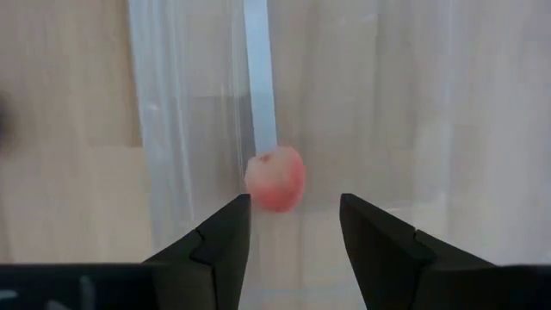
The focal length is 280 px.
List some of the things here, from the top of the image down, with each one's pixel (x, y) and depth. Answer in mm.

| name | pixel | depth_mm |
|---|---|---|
| clear plastic container | [436, 114] | 170 |
| red peach | [275, 180] | 146 |

